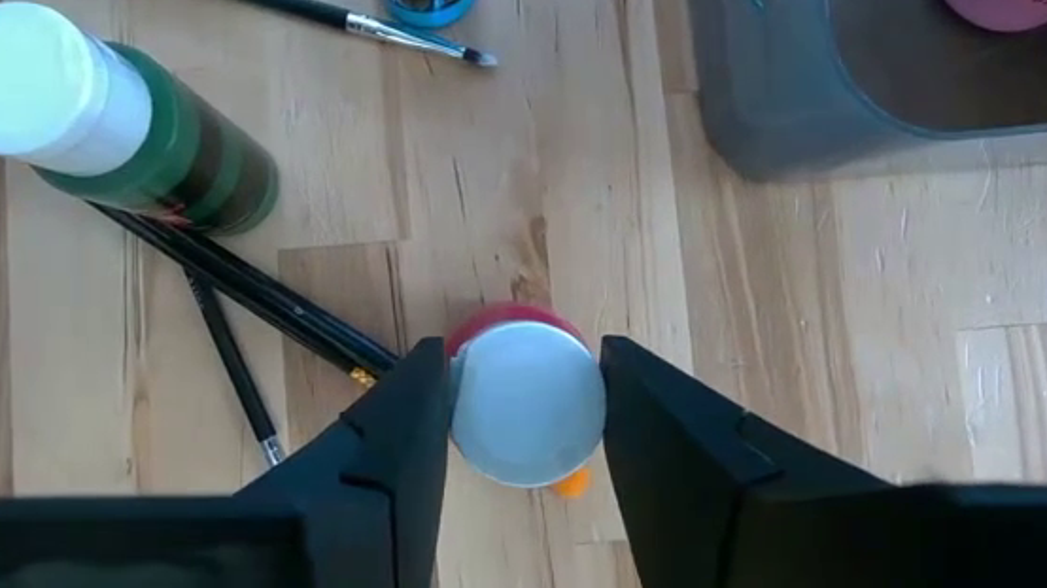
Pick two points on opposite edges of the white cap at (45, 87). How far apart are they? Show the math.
Actual span ~ 2.5 cm
Edge pixels: (0, 153), (84, 32)
Span in the image = sqrt((84 - 0)**2 + (153 - 32)**2) = 147 px
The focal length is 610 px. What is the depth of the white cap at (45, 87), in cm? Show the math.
Depth = focal length * actual span / span in the image = 610 * 2.5 / 147 = 10.4 cm
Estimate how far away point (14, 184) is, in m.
0.200
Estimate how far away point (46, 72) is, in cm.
10.4
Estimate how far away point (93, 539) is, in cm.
3.4
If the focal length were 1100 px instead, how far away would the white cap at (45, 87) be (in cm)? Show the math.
Depth = focal length * actual span / span in the image = 1100 * 2.5 / 147 = 18.7 cm
